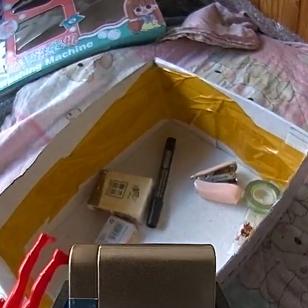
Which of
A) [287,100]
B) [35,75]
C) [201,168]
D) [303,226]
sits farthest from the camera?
[35,75]

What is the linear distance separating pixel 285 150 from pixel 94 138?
22.7cm

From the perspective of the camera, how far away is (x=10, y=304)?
153 millimetres

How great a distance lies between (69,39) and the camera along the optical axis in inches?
21.21

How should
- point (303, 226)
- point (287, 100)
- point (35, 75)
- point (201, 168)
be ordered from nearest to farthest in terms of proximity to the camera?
point (303, 226) < point (201, 168) < point (287, 100) < point (35, 75)

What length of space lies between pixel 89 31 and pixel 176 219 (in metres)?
0.396

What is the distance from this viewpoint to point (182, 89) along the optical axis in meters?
0.375

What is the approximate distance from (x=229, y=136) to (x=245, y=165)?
4.4 centimetres

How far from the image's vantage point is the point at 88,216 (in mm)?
390

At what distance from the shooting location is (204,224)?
1.176ft

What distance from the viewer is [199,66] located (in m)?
0.534

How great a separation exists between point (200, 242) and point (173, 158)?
12.6 cm

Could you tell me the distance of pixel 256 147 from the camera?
34.8 cm

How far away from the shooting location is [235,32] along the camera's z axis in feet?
1.755

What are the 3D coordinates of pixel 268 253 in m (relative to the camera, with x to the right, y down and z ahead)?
(0.139, 0.113, 0.323)

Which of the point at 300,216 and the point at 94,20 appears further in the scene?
the point at 94,20

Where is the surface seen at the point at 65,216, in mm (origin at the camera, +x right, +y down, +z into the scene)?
(-122, 84, 387)

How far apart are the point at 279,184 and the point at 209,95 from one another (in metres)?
0.142

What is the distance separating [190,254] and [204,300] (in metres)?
0.017

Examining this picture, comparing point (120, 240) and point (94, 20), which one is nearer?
point (120, 240)

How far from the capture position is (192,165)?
406 millimetres

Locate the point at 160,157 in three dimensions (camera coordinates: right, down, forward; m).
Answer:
(0.010, 0.005, 0.422)

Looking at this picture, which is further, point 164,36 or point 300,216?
point 164,36
